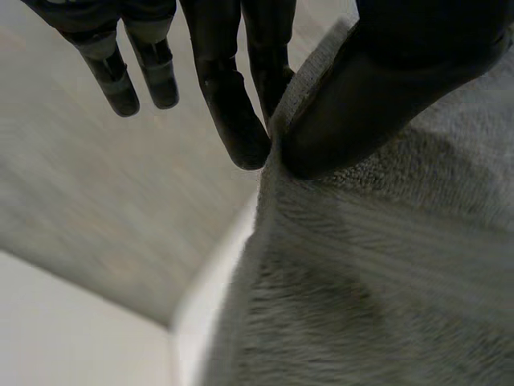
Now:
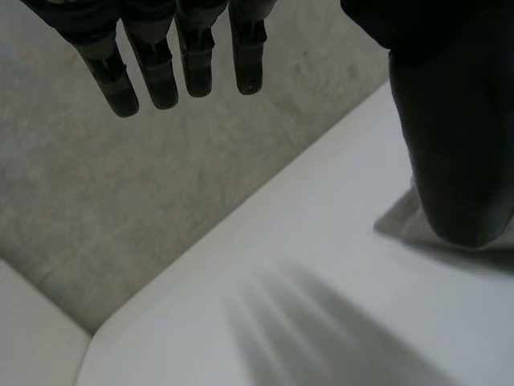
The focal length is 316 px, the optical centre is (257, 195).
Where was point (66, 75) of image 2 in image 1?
[71, 67]
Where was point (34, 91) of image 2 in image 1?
[44, 95]
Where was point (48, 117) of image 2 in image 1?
[67, 120]
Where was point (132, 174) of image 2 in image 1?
[174, 160]
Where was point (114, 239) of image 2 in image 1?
[174, 235]
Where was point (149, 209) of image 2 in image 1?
[202, 194]
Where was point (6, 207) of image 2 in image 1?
[56, 230]
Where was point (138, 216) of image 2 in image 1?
[192, 205]
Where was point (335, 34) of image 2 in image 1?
out of view
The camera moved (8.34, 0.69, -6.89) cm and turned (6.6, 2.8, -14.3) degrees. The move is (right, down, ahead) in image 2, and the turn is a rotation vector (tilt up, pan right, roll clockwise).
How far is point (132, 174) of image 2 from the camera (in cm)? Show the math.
Match in image 1: (174, 160)
Lens distortion: small
Without the rotation = (174, 160) rotated by (-6.6, -2.8, 14.3) degrees = (165, 175)
Shift in x = 165 − 132 = 33 px
Pixels from centre = 165 − 257 = -92 px
Depth = (focal length × move right − pixels from centre × move ahead) ÷ shift = (316 × 8.34 − (-92) × (-6.89)) ÷ 33 = (2635.44 − 633.88) ÷ 33 = 2001.56 ÷ 33 = 60.7 cm
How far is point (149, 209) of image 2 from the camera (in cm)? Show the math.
Match in image 1: (202, 194)
Lens distortion: small
Without the rotation = (202, 194) rotated by (-6.6, -2.8, 14.3) degrees = (183, 215)
Shift in x = 183 − 149 = 34 px
Pixels from centre = 183 − 257 = -74 px
Depth = (focal length × move right − pixels from centre × move ahead) ÷ shift = (316 × 8.34 − (-74) × (-6.89)) ÷ 34 = (2635.44 − 509.86) ÷ 34 = 2125.58 ÷ 34 = 62.5 cm
